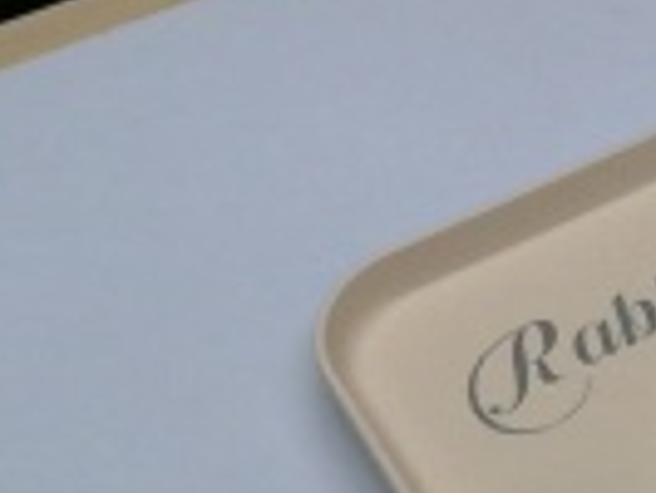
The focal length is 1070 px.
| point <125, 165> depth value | 38.1 cm |
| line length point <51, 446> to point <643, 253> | 16.5 cm |
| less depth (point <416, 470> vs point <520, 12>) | point <416, 470> |
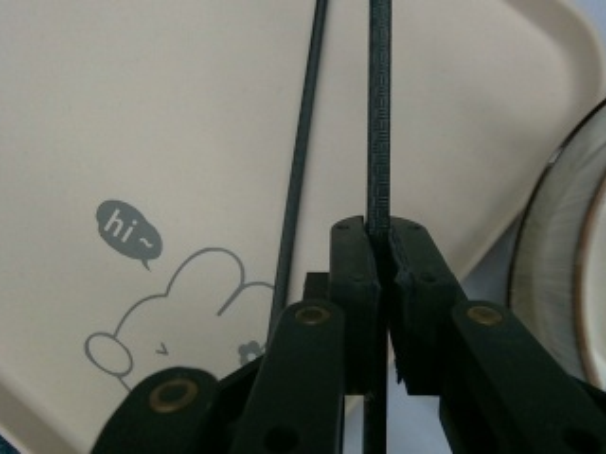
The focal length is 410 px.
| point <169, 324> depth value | 17.3 cm |
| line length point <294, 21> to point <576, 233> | 13.4 cm |
